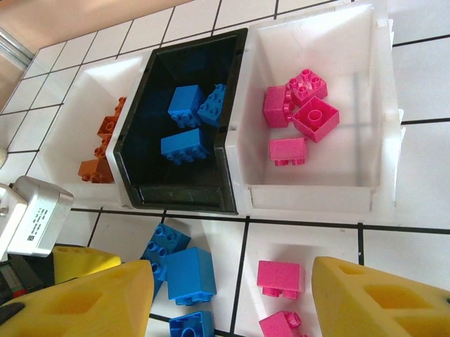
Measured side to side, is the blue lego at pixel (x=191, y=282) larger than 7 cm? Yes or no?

no

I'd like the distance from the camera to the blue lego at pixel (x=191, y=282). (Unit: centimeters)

23.2 cm

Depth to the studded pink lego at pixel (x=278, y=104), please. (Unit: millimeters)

275 mm

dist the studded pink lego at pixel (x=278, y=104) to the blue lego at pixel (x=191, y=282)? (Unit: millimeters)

184 mm

